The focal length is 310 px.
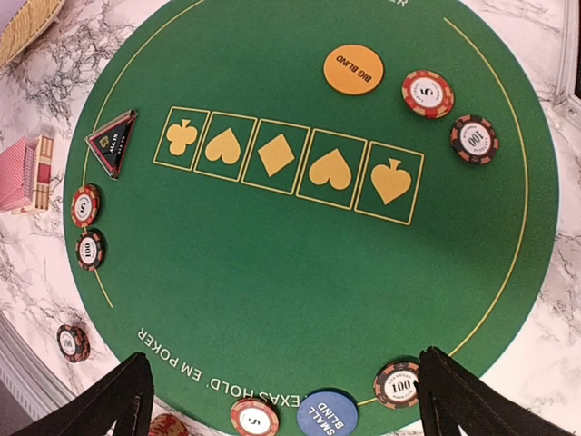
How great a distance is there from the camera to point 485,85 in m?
0.212

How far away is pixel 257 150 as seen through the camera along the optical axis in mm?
247

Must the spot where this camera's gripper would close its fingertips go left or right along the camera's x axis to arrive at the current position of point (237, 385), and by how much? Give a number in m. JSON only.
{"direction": "left", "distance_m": 0.039}

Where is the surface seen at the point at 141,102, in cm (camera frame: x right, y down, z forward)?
(-14.3, -11.4, 27.9)

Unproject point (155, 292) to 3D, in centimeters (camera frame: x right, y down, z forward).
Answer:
(-11.2, 6.7, 25.4)

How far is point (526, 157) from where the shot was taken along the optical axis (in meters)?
0.199

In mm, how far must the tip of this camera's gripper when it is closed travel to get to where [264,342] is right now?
145

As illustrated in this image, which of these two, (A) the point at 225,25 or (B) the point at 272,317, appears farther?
(A) the point at 225,25

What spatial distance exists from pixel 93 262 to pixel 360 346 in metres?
0.253

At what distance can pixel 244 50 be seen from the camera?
0.853 feet

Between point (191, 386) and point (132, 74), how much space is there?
31.7cm

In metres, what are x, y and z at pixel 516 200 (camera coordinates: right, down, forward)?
(0.183, -0.012, 0.199)

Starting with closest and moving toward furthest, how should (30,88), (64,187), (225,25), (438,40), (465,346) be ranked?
(465,346) < (438,40) < (225,25) < (64,187) < (30,88)

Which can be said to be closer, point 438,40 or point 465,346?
point 465,346

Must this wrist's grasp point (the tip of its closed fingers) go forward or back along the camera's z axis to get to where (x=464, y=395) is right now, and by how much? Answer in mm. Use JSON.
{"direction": "back", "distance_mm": 29}

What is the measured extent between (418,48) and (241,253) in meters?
0.229

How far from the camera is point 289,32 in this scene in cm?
25.3

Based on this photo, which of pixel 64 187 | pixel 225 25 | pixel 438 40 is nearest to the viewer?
pixel 438 40

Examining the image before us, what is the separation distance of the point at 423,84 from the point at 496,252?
0.465ft

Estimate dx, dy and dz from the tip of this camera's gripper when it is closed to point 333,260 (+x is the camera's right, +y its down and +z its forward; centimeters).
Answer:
(3.6, -1.9, 13.2)

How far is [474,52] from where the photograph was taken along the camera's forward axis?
0.708 ft

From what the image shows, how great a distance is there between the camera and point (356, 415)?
20.6cm

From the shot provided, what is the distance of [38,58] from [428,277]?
594 millimetres

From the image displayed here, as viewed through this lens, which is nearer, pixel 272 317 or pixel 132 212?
pixel 272 317

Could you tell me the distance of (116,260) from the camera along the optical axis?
10.50 inches

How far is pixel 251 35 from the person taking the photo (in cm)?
26.1

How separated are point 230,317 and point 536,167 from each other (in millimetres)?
280
